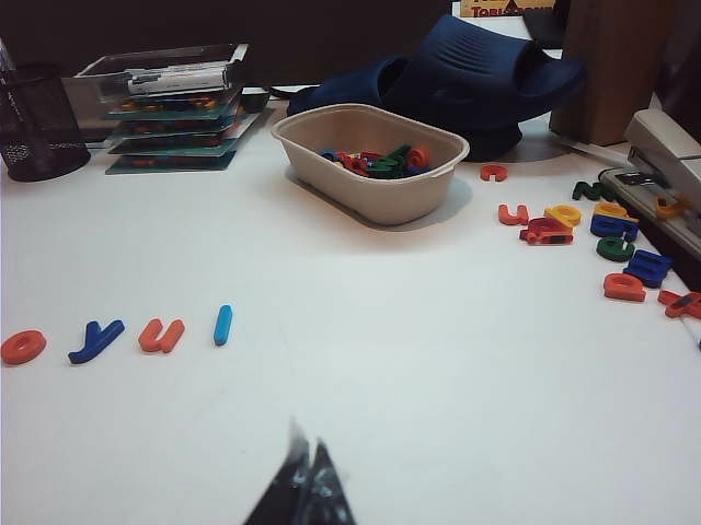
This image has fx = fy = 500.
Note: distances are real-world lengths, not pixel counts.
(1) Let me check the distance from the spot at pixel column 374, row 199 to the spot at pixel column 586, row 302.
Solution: ~16.5cm
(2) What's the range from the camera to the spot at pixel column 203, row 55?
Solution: ~60.0cm
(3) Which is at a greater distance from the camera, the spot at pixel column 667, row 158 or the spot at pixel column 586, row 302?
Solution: The spot at pixel column 667, row 158
